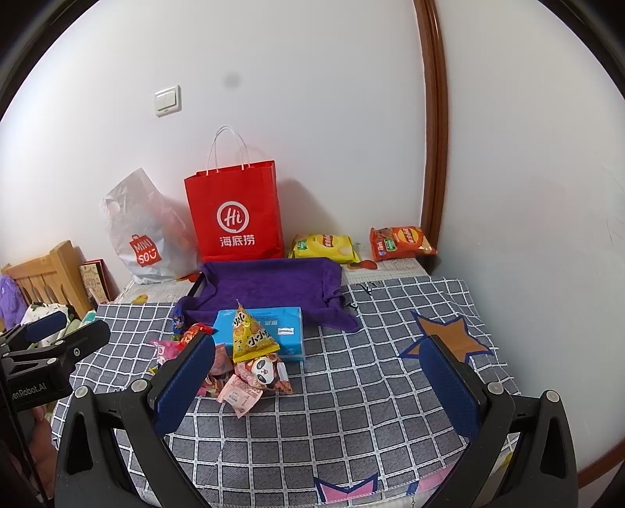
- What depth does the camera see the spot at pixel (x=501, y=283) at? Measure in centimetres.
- It's roughly 43.5cm from the lens.
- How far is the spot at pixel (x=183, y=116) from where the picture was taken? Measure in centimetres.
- Around 52.4cm.
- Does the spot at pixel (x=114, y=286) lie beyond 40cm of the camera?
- Yes.
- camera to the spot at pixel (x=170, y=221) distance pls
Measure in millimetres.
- The depth is 547mm.
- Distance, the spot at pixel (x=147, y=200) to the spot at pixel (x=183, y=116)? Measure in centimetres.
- Straight line: 28.2cm.
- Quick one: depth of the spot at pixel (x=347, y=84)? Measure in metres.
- I'd estimate 0.534m.
